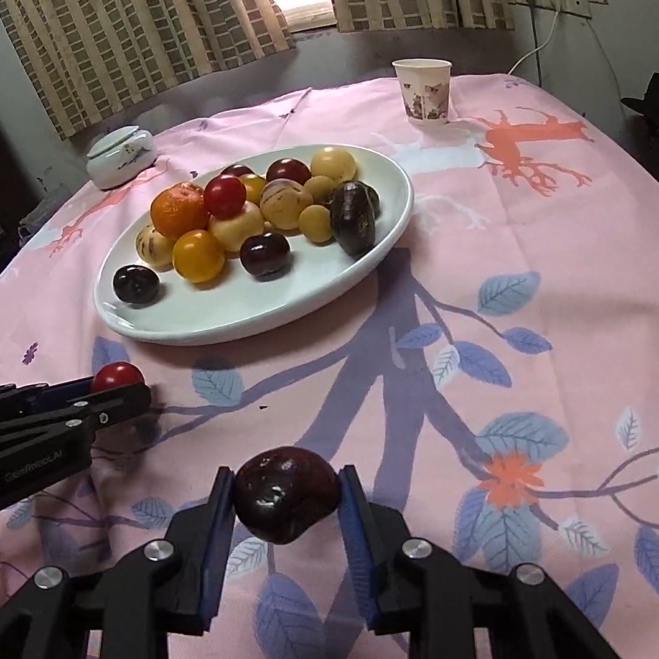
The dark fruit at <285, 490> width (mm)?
Looks like 32mm.
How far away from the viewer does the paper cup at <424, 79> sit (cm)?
I'd say 31.6cm.
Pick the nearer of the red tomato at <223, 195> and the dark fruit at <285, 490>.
The dark fruit.
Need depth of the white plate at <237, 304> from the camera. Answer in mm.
246mm, roughly.
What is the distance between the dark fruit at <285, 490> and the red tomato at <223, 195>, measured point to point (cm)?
22.0cm or so.
